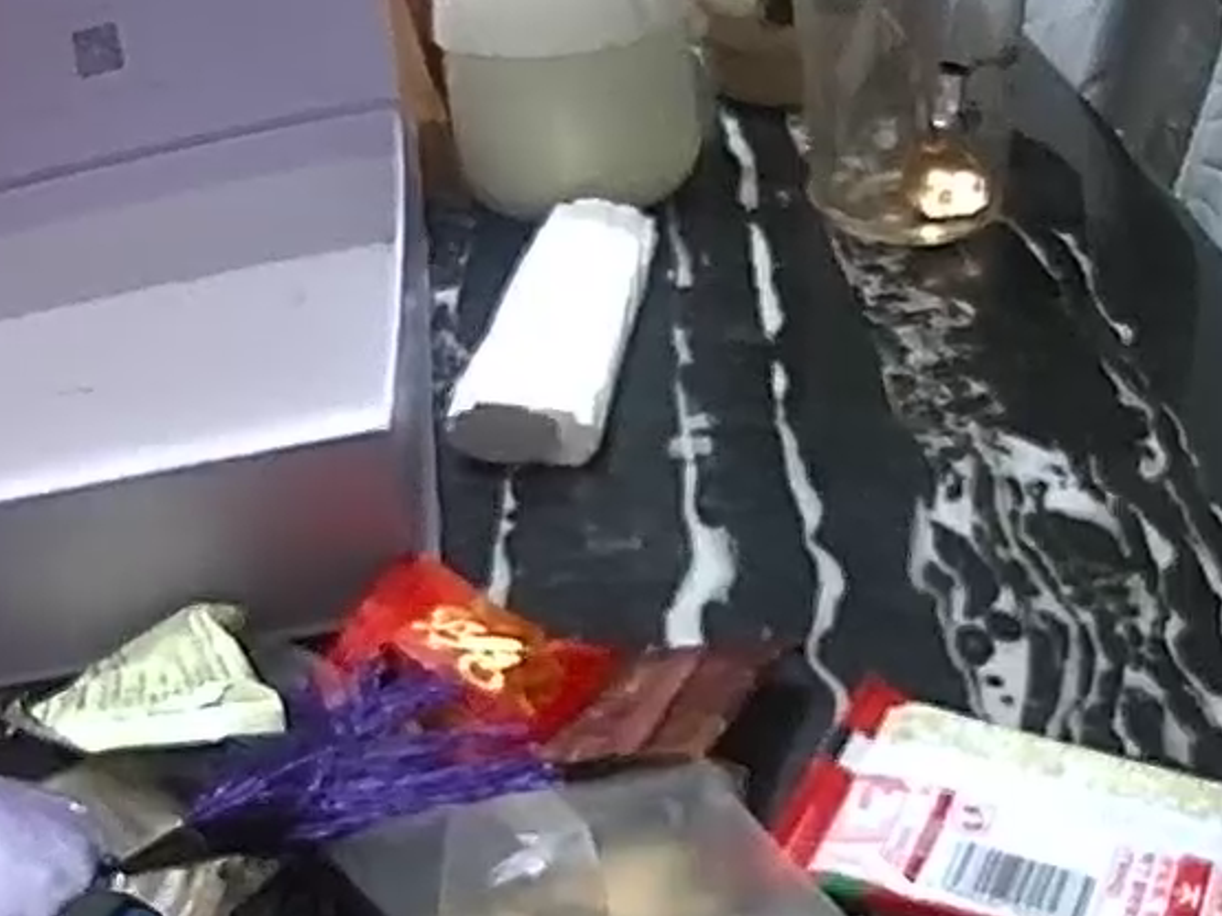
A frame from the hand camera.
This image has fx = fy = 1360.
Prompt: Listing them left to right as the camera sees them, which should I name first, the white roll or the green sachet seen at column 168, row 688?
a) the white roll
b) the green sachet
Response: b

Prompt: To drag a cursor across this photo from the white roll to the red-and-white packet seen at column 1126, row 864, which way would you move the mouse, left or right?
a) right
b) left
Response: a

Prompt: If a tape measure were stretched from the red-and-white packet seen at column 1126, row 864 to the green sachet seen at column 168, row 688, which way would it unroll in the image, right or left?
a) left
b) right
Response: a

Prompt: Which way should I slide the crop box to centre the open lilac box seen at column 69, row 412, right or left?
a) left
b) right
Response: a

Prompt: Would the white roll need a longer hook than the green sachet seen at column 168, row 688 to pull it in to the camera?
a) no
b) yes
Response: b

